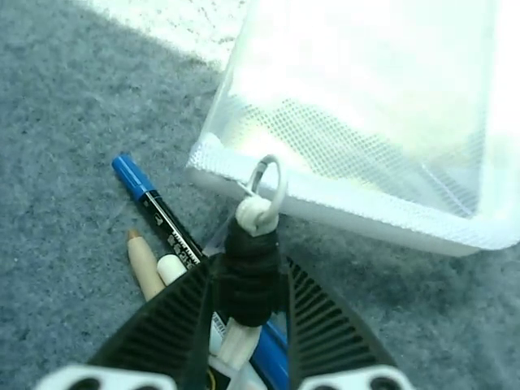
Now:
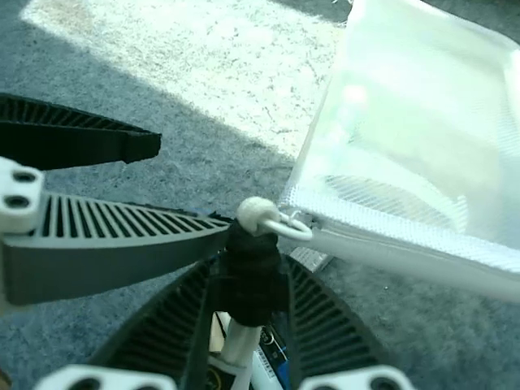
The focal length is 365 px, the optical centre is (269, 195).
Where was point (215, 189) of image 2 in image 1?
[148, 125]
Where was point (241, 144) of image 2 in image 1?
[175, 61]
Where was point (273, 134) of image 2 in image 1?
[214, 45]
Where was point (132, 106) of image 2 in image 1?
[30, 20]
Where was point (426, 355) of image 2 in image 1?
[403, 300]
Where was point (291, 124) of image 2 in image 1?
[235, 29]
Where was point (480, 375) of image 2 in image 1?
[464, 317]
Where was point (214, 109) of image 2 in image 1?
[137, 16]
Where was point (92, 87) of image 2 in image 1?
out of view
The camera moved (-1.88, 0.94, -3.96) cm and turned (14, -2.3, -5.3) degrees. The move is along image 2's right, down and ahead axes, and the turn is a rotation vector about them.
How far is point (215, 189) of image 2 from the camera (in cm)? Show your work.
Same point in image 1: (148, 125)
Lens distortion: small
Without the rotation = (148, 125) rotated by (-14, 2.3, 5.3) degrees = (169, 205)
Shift in x = 169 − 215 = -46 px
Pixels from centre = 169 − 269 = -100 px
Depth = (focal length × move right − pixels from centre × move ahead) ÷ shift = (365 × (-1.88) − (-100) × (-3.96)) ÷ (-46) = (-686.2 − 396) ÷ (-46) = -1082.2 ÷ (-46) = 23.5 cm
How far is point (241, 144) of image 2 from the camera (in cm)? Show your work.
Same point in image 1: (175, 61)
Lens distortion: small
Without the rotation = (175, 61) rotated by (-14, 2.3, 5.3) degrees = (203, 149)
Shift in x = 203 − 241 = -38 px
Pixels from centre = 203 − 269 = -66 px
Depth = (focal length × move right − pixels from centre × move ahead) ÷ shift = (365 × (-1.88) − (-66) × (-3.96)) ÷ (-38) = (-686.2 − 261.36) ÷ (-38) = -947.56 ÷ (-38) = 24.9 cm
